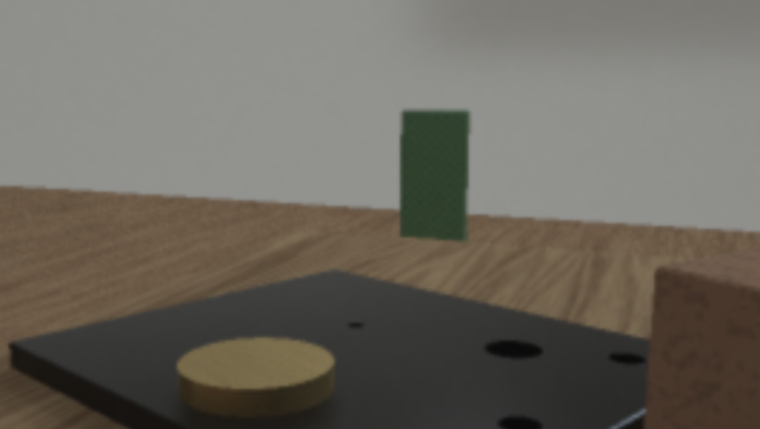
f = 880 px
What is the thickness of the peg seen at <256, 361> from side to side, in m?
approximately 0.051 m
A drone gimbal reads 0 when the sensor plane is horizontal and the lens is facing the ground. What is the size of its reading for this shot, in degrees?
approximately 81 deg
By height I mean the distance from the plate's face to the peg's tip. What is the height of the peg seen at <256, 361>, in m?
approximately 0.009 m
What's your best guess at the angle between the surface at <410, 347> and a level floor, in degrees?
approximately 0 deg
